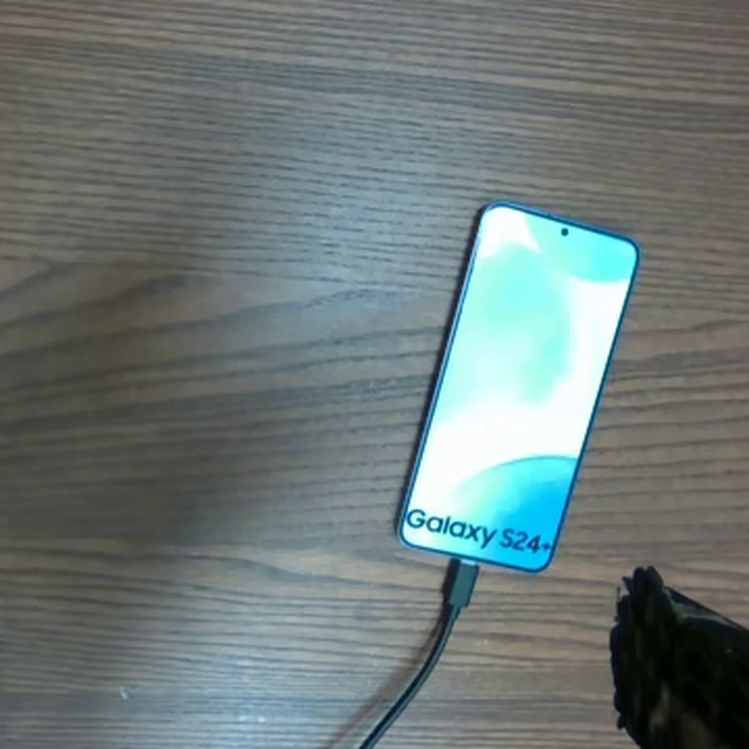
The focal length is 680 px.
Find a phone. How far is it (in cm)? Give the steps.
Pixel: (550, 269)
Endpoints: (472, 558), (564, 219)
Size in pixels = √((564 − 472)² + (558 − 219)²) = 351 px
Actual size ≈ 15.8 cm
Depth = focal length × actual size / size in pixels = 680 × 15.8 / 351 = 30.6 cm
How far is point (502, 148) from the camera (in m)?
0.298
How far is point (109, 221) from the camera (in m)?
0.286
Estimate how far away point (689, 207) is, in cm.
31.0
